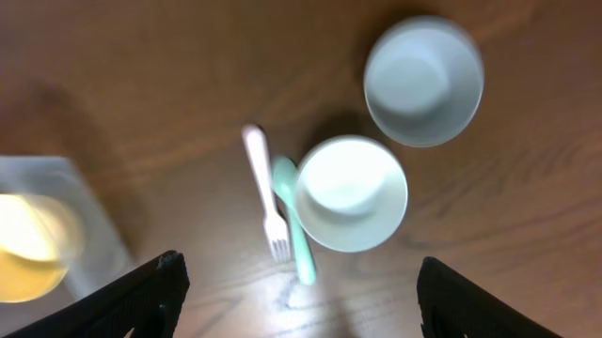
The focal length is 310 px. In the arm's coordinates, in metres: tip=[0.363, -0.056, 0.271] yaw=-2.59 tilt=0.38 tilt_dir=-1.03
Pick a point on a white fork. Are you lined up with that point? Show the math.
White fork: at (254, 136)
Spot straight below the gripper: (298, 187)
Error right in the picture: about -0.052 m
Error up in the picture: about 0.058 m
Picture right, in the arm's axes = (cos(yaw), sin(yaw)) = (cos(-2.59), sin(-2.59)) = (-0.852, -0.524)
Picture up, in the arm's axes = (-sin(yaw), cos(yaw)) = (0.524, -0.852)
Move = error right * picture right + error up * picture up = -0.052 * (-0.852, -0.524) + 0.058 * (0.524, -0.852) = (0.075, -0.022) m
Target = tip + move = (0.363, -0.056) + (0.075, -0.022) = (0.438, -0.078) m
Distance to move = sqrt(0.075^2 + (-0.022)^2) = 0.078 m
Lined up (within 0.02 m)? 0.078 >= 0.02, so no
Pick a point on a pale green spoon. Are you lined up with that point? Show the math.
Pale green spoon: at (283, 167)
Spot straight below the gripper: (298, 187)
Error right in the picture: about -0.018 m
Error up in the picture: about 0.022 m
Picture right, in the arm's axes = (cos(yaw), sin(yaw)) = (cos(-2.59), sin(-2.59)) = (-0.852, -0.524)
Picture up, in the arm's axes = (-sin(yaw), cos(yaw)) = (0.524, -0.852)
Move = error right * picture right + error up * picture up = -0.018 * (-0.852, -0.524) + 0.022 * (0.524, -0.852) = (0.027, -0.009) m
Target = tip + move = (0.363, -0.056) + (0.027, -0.009) = (0.390, -0.065) m
Distance to move = sqrt(0.027^2 + (-0.009)^2) = 0.028 m
Lined up (within 0.02 m)? 0.028 >= 0.02, so no
